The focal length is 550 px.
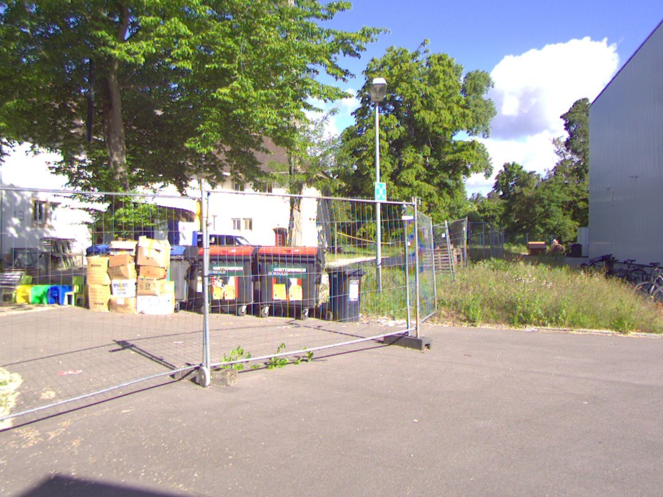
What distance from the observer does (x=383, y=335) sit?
8.20 metres

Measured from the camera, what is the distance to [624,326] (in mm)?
10678

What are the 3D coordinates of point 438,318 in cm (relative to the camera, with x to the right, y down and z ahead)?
(207, 133, 1122)

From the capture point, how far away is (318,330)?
9.38 m

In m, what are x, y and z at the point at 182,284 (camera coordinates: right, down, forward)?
(-3.34, 0.76, 11.94)

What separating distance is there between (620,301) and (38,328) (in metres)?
10.6

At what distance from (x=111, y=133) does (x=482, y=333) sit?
9.58 meters

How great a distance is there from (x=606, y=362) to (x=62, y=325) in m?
8.42

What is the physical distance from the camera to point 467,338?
9019mm

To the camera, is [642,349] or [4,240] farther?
[4,240]

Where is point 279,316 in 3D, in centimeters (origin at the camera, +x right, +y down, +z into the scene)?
(-108, 133, 1107)

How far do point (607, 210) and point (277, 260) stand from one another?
44.0 metres

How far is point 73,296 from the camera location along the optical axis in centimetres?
1258

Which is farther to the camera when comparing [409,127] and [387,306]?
[409,127]

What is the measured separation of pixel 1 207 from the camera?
2540 cm

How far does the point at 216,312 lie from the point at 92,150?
17.0 feet

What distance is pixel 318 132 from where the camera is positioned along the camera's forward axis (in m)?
21.7

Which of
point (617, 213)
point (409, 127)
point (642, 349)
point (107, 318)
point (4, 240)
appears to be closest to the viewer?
point (642, 349)

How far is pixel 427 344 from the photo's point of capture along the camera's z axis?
26.7ft

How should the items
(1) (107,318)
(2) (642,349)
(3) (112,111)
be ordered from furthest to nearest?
1. (3) (112,111)
2. (1) (107,318)
3. (2) (642,349)

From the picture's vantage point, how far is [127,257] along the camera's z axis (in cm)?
1148

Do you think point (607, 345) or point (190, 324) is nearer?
point (607, 345)

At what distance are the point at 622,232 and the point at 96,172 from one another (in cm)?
3837
